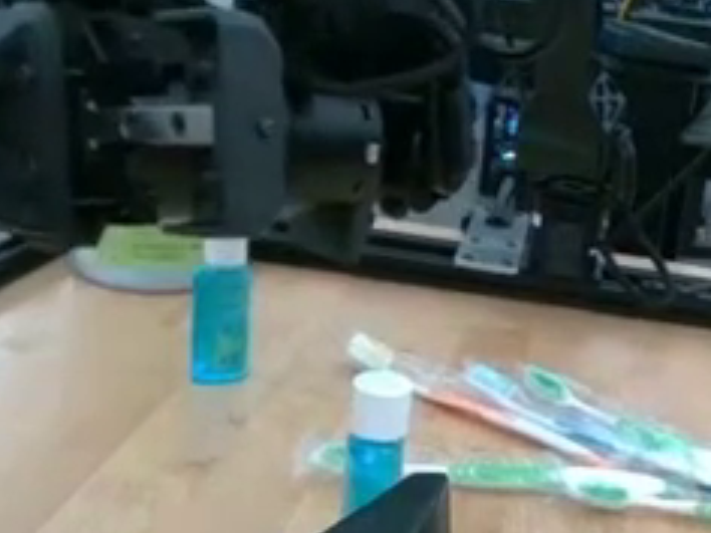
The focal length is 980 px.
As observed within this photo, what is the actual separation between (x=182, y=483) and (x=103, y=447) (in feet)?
0.166

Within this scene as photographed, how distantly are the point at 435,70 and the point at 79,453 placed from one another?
0.250 metres

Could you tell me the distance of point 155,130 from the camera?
276 mm

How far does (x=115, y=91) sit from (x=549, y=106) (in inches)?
18.00

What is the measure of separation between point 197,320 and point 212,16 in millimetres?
323

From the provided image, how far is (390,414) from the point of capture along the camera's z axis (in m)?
0.366

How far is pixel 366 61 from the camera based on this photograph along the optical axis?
37.4cm

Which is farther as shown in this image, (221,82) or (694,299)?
(694,299)

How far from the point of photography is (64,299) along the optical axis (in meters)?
0.671

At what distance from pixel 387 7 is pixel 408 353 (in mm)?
303

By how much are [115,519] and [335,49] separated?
218 mm

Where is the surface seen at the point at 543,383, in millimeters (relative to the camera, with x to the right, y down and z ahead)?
(117, 73, 592)

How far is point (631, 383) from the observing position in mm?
604

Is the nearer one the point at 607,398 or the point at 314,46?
the point at 314,46

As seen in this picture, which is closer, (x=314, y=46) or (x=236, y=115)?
(x=236, y=115)

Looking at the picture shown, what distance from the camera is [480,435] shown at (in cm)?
52.7

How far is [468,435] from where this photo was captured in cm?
52.6

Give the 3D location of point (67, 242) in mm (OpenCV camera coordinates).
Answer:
(-78, -6, 295)

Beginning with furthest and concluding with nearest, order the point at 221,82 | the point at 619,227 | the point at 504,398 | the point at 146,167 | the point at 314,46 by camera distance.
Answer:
the point at 619,227 > the point at 504,398 > the point at 314,46 > the point at 146,167 > the point at 221,82

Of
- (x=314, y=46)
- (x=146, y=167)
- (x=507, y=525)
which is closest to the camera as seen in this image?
(x=146, y=167)

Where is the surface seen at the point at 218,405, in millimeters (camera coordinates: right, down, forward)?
(-70, 75, 544)

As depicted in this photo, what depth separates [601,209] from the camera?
74.0 centimetres

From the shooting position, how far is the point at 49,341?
60.7 cm
